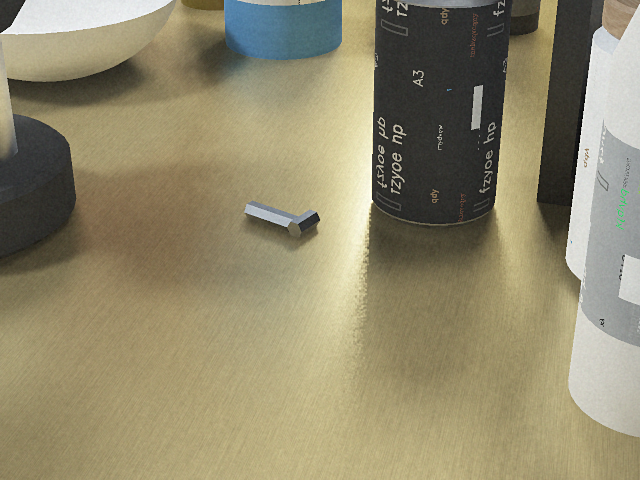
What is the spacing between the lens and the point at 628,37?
363 millimetres

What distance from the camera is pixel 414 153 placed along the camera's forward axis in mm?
534

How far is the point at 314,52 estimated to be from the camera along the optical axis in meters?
0.785

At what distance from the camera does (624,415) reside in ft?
1.340

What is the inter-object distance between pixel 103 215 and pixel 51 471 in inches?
7.93

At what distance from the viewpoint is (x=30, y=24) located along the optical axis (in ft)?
2.681

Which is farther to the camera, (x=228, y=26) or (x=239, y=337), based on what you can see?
(x=228, y=26)

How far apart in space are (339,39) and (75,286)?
36.7 centimetres

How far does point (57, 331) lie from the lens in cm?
47.4

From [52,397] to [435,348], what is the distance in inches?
6.29

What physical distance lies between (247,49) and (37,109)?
0.542 ft

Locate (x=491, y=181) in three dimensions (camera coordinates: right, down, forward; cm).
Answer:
(8.8, -3.0, 55.4)

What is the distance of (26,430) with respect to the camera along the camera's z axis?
41.4 centimetres

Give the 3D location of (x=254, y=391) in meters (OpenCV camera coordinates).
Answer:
(-0.026, 0.061, 0.435)

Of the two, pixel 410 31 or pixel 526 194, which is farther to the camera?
pixel 526 194

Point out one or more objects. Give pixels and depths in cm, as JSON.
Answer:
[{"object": "hex key", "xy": [282, 218], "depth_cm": 55.1}]

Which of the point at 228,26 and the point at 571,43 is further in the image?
the point at 228,26

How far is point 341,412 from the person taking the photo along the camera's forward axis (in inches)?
16.67
